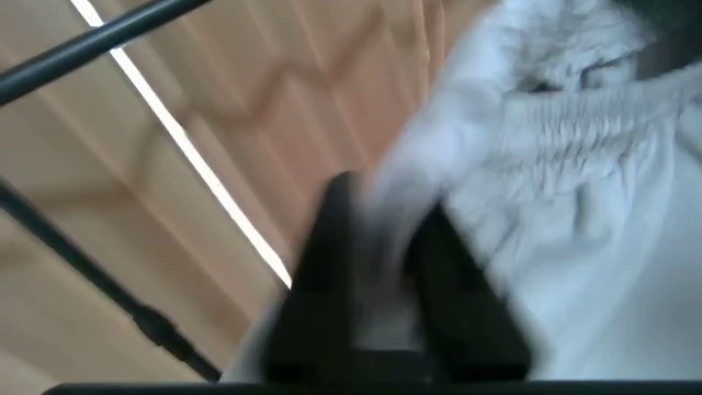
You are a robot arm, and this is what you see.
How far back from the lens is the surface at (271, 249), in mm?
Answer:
683 mm.
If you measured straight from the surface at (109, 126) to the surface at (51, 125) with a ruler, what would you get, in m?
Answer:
They're about 0.069 m apart.
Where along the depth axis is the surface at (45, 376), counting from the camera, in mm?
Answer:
Close to 574 mm.
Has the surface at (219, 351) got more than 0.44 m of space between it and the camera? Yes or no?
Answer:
Yes.
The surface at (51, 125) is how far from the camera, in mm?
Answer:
500 mm.
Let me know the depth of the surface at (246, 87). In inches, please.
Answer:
That's 22.6 in.
